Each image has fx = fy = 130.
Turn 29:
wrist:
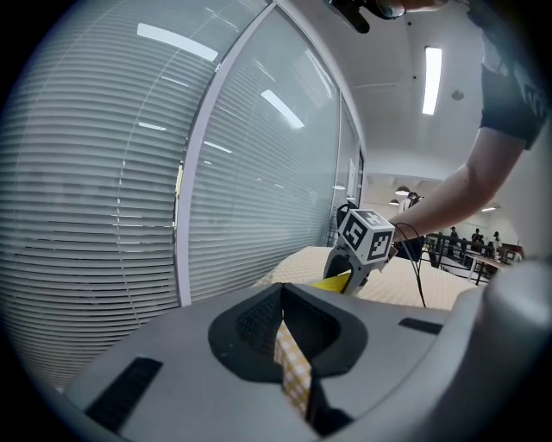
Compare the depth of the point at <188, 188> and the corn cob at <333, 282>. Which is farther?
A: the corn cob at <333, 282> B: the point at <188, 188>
B
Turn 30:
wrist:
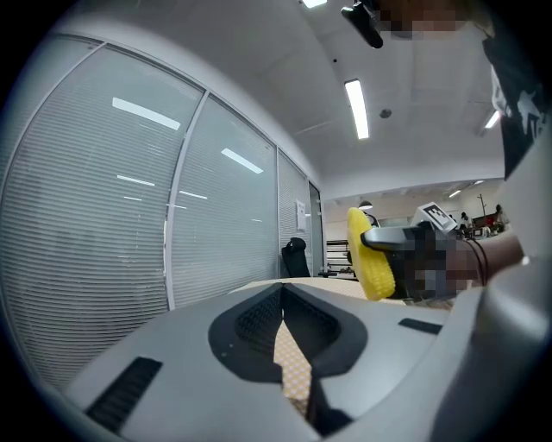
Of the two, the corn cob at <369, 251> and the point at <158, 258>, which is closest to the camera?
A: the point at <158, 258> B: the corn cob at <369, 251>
B
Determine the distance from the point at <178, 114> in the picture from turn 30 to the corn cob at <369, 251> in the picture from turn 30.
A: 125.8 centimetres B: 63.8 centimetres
A
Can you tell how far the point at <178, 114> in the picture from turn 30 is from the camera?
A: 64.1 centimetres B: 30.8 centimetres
A
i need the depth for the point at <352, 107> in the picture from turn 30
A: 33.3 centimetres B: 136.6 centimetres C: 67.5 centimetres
B
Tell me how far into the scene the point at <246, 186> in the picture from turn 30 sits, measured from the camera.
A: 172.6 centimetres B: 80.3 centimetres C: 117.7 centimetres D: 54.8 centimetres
C
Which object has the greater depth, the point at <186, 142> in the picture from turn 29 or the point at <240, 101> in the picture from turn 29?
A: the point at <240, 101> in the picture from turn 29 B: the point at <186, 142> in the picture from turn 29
A
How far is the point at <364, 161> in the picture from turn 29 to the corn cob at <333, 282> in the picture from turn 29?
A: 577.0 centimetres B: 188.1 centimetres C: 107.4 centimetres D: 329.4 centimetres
D
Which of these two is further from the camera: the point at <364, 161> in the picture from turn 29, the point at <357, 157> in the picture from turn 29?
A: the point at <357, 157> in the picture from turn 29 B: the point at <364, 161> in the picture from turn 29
B
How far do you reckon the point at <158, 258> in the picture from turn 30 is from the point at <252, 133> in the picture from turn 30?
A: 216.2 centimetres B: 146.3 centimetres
B
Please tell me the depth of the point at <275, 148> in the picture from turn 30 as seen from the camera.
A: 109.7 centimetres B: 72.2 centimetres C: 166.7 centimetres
C
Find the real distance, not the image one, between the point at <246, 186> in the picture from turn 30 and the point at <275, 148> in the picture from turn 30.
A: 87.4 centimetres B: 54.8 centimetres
A
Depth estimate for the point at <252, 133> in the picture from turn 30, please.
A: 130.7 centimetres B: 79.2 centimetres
A
